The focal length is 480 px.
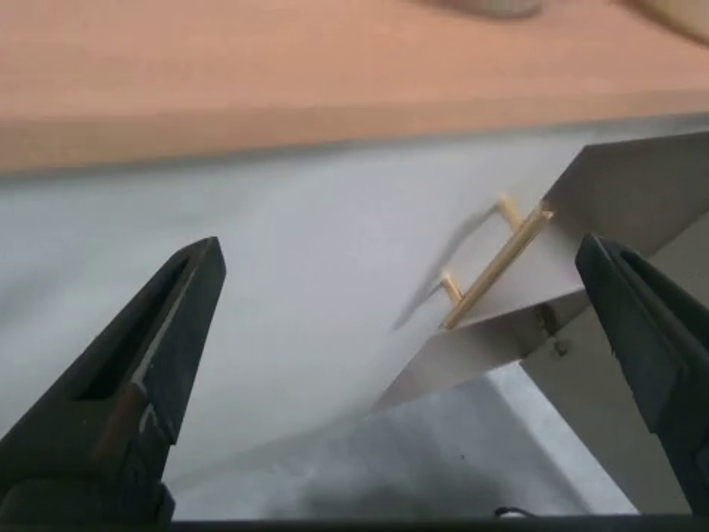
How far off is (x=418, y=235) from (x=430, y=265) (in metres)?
0.052

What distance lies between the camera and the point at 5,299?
0.167 meters

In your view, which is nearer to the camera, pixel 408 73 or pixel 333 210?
pixel 408 73

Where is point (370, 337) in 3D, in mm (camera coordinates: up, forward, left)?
(-59, 397, -13)

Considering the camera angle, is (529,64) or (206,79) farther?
(529,64)

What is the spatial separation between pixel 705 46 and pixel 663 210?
0.415m

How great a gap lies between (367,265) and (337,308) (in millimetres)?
50

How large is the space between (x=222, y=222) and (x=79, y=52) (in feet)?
0.273

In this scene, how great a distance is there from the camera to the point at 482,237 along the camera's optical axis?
0.324 meters

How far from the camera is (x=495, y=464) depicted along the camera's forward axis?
90.2 cm

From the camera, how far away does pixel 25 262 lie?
6.23 inches

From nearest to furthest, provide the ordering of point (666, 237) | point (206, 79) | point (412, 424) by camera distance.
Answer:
point (206, 79)
point (666, 237)
point (412, 424)

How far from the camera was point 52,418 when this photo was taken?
0.241 ft

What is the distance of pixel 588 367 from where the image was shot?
30.41 inches

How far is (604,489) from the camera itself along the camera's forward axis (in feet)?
3.089

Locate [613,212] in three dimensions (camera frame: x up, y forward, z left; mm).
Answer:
(79, 691, -381)

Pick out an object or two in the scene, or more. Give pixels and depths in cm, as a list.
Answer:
- handle (495, 263): 33.1 cm

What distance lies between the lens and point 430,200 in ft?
0.806
